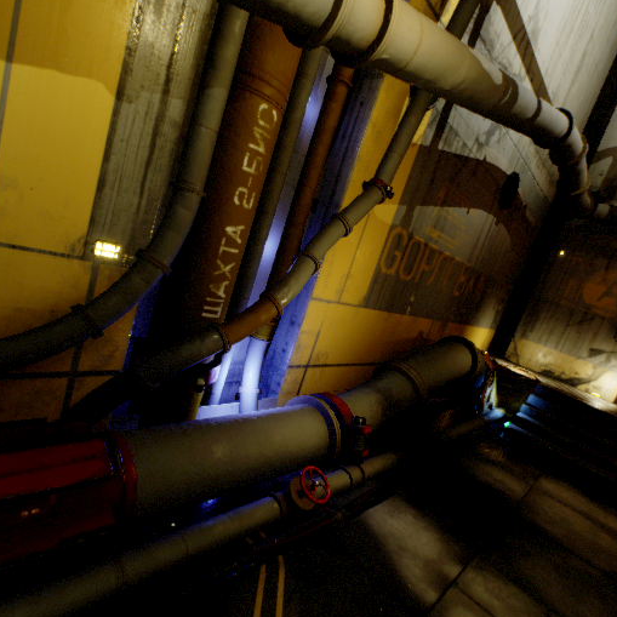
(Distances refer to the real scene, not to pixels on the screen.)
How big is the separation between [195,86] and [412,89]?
10.2 feet

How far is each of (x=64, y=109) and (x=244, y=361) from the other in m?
3.65

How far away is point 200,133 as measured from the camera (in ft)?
10.9

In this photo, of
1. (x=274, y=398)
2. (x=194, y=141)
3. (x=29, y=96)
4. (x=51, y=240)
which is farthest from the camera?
(x=274, y=398)

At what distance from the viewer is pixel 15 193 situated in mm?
2730

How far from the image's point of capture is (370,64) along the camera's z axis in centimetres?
344

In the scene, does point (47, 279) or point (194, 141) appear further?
point (194, 141)

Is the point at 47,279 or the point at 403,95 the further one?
the point at 403,95

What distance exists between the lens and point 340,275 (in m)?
5.76

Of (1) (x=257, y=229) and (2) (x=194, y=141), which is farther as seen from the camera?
(1) (x=257, y=229)

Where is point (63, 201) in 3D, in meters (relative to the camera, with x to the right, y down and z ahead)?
(-1.88, -0.81, 2.96)

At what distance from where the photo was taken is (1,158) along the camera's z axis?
2619 millimetres

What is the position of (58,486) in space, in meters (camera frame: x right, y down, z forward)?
(-1.58, 1.13, 2.37)

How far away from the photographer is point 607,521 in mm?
6223

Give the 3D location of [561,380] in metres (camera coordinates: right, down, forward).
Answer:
(7.43, 2.13, 11.54)

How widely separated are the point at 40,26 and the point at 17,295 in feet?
6.06

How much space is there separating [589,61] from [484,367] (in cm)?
818

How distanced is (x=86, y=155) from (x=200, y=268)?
4.28ft

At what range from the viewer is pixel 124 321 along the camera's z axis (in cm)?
361

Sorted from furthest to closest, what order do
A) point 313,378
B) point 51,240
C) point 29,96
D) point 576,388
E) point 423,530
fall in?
1. point 576,388
2. point 313,378
3. point 423,530
4. point 51,240
5. point 29,96

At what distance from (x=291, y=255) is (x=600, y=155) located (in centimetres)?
1143

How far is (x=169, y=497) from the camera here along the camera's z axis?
3004mm

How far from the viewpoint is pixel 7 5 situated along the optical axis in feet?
7.94
